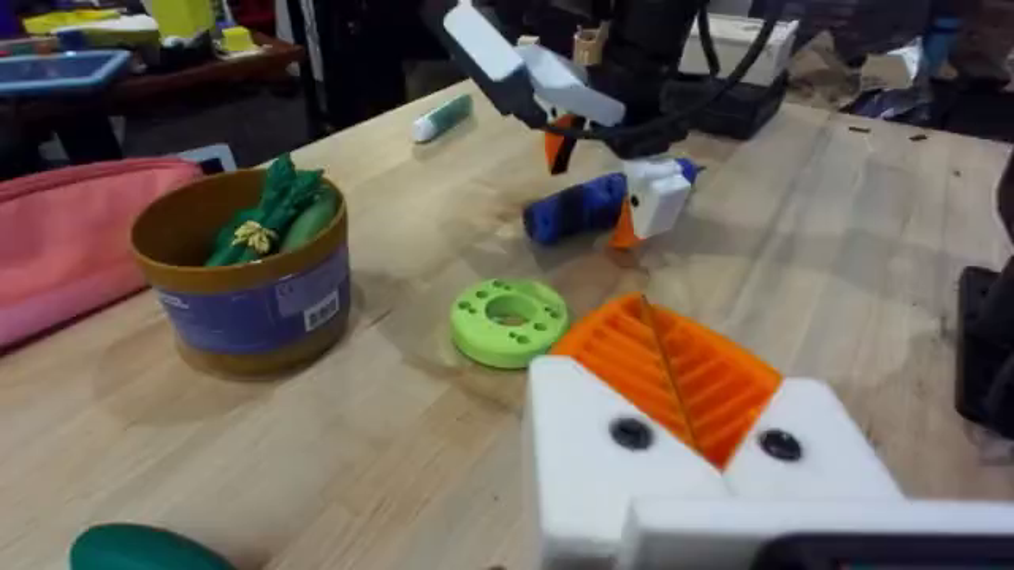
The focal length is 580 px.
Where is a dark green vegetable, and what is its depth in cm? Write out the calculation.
Location: (114, 547)
Opposite edges: (72, 547), (205, 547)
Span in the image = 205 − 72 = 133 px
Actual span ≈ 6.2 cm
Distance = focal length × actual span / span in the image = 580 × 6.2 / 133 = 27.0 cm
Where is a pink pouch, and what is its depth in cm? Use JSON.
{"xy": [72, 206], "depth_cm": 44.7}
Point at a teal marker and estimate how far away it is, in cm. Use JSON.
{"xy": [434, 124], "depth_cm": 74.2}
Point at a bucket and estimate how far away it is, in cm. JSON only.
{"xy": [259, 314], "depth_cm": 36.0}
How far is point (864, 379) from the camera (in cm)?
40.5
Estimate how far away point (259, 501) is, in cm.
32.4
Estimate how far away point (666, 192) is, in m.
0.446
